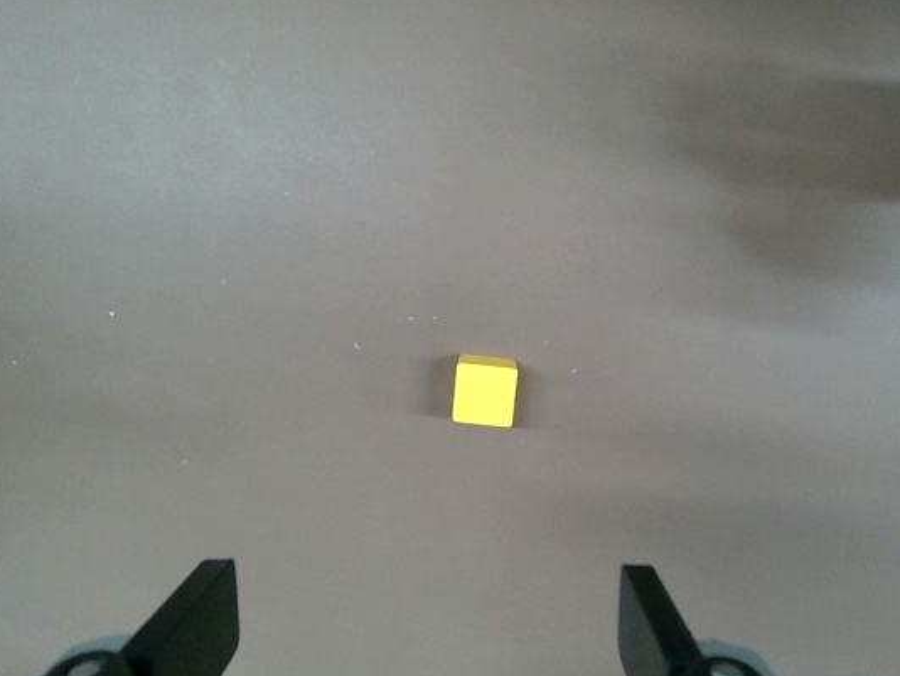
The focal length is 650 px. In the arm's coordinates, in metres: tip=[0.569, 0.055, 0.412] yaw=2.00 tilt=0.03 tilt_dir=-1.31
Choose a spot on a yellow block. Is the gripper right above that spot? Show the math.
Yellow block: pixel (484, 393)
Going straight down, the gripper lands at: (471, 365)
Offset right in the picture ≈ 0.010 m
Offset up in the picture ≈ -0.023 m
Picture right, in the arm's axes = (cos(yaw), sin(yaw)) = (cos(2.00), sin(2.00)) = (-0.416, 0.909)
Picture up, in the arm's axes = (-sin(yaw), cos(yaw)) = (-0.909, -0.416)
Move = offset right × picture right + offset up × picture up = 0.010 × (-0.416, 0.909) + (-0.023) × (-0.909, -0.416) = (0.017, 0.019) m
Target = tip + move = (0.569, 0.055) + (0.017, 0.019) = (0.586, 0.074) m
Length of the move = √(0.017² + 0.019²) = 0.025 m
Lined up (within 0.02 m)? 0.025 ≥ 0.02, so no
